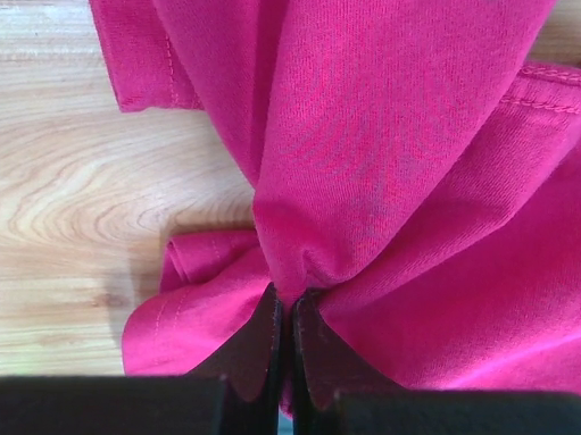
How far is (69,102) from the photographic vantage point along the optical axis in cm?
13.0

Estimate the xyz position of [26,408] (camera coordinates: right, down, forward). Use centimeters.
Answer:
(-1.9, 1.4, 3.2)

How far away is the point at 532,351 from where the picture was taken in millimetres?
147

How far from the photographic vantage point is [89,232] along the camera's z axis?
0.168m

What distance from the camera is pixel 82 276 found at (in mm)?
185

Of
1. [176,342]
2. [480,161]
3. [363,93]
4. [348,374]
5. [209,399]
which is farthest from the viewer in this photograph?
[176,342]

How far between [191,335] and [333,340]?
0.099m

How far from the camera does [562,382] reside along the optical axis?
16.8 centimetres

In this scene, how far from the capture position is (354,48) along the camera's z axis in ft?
0.346

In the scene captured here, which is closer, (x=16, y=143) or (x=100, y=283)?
(x=16, y=143)

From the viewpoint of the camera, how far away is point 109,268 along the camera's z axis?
0.184 m

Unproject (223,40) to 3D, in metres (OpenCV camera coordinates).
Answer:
(-0.017, -0.044, 0.111)

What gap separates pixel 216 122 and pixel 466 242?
83 mm

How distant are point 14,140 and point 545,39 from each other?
0.163 meters

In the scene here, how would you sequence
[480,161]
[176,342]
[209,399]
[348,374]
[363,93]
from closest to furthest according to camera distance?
1. [209,399]
2. [348,374]
3. [363,93]
4. [480,161]
5. [176,342]

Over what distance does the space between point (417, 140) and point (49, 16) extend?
3.87 inches

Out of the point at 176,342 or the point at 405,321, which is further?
the point at 176,342

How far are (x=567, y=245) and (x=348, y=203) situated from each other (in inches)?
3.13

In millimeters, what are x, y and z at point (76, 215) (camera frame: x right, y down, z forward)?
(-78, -1, 161)

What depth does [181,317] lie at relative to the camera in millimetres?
173

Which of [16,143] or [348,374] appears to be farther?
[16,143]

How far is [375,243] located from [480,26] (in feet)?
0.195

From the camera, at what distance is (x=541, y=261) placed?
144mm
